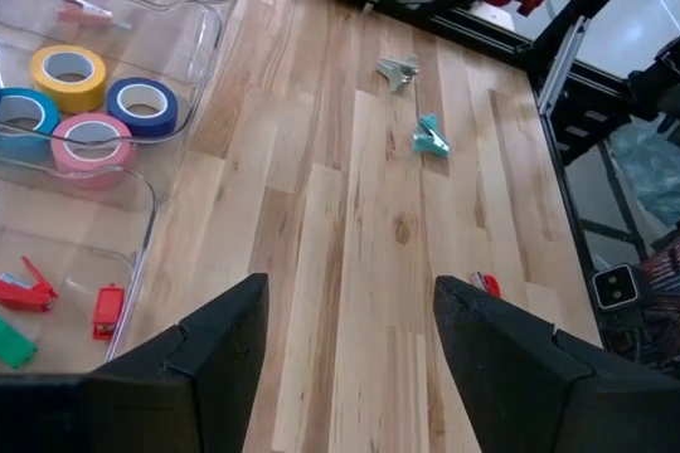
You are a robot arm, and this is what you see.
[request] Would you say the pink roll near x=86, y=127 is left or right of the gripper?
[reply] left
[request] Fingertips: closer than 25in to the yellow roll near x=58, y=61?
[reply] Yes
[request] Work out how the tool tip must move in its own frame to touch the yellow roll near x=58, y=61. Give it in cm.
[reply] It's 25.2cm to the left, 7.5cm up and 30.9cm forward in the gripper's frame.
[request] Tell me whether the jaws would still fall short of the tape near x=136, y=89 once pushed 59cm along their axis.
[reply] No
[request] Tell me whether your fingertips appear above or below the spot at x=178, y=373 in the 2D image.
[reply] In the 2D image, the fingertips are above the spot at x=178, y=373.
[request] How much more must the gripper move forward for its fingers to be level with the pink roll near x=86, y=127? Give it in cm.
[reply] 26.3cm from the fingertips.
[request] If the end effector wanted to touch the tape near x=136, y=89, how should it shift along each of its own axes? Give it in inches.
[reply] Using the gripper's own axes, the move from the fingertips to the tape near x=136, y=89 is 7.2in to the left, 1.9in up and 12.3in forward.
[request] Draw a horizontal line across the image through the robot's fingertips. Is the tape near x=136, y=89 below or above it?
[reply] In the image, the tape near x=136, y=89 is above the robot's fingertips.
